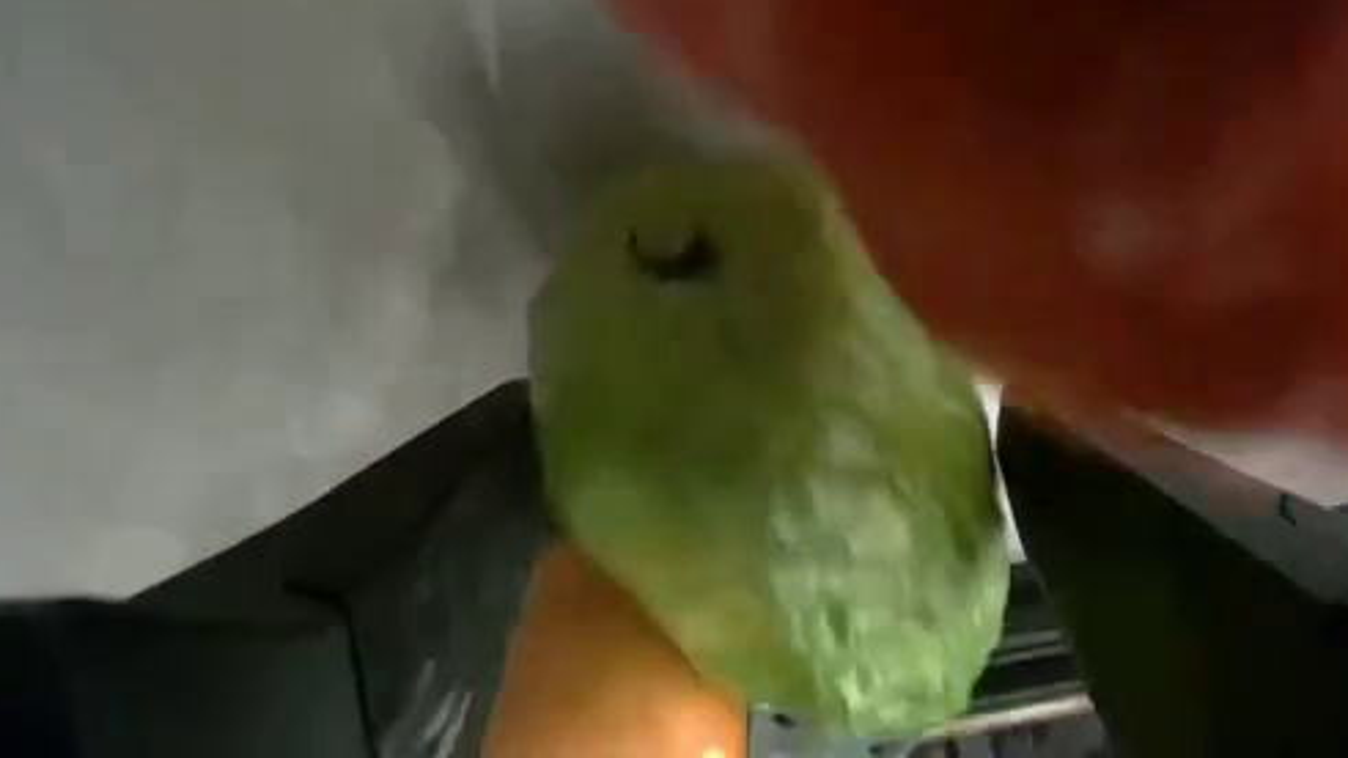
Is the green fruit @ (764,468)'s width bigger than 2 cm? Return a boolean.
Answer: true
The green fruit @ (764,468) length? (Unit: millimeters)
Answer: 71 mm
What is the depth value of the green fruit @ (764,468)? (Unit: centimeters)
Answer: 8.7 cm
